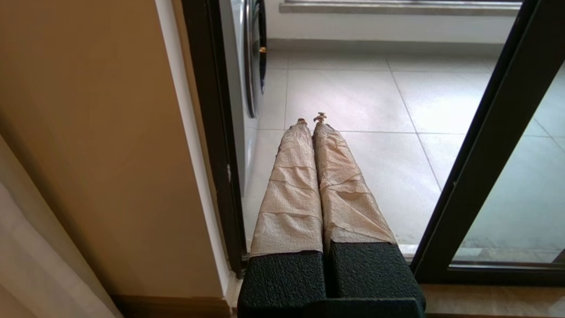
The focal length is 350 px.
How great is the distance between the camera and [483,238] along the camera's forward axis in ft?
2.966

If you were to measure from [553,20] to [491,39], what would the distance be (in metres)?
1.914

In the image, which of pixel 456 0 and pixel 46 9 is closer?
pixel 46 9

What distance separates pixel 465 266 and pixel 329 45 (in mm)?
1594

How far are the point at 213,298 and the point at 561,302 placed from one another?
93.0 cm

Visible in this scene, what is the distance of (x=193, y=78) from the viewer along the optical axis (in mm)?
550

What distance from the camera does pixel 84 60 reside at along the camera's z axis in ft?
1.471

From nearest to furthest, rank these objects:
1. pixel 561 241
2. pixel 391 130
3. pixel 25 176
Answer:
pixel 25 176, pixel 561 241, pixel 391 130

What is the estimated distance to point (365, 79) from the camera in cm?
185.3

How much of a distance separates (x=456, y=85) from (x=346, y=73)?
0.582 meters

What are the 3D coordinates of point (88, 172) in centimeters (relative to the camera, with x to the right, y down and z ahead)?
(-34.0, 2.4, 59.4)

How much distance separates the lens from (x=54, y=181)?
613 millimetres

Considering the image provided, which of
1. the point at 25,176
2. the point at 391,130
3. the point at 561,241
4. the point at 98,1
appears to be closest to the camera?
the point at 98,1

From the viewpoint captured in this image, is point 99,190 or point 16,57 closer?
point 16,57

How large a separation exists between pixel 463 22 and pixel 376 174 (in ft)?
4.307

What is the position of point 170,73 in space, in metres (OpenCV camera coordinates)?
(-0.152, -0.115, 0.458)

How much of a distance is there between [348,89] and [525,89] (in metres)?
1.265

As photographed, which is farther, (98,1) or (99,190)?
(99,190)

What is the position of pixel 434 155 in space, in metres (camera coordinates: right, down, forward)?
(0.637, -0.013, 1.433)

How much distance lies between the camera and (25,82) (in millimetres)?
475

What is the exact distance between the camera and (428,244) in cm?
86.6

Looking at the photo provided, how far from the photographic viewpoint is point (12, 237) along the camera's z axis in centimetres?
54.1

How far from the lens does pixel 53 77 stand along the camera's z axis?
0.469m
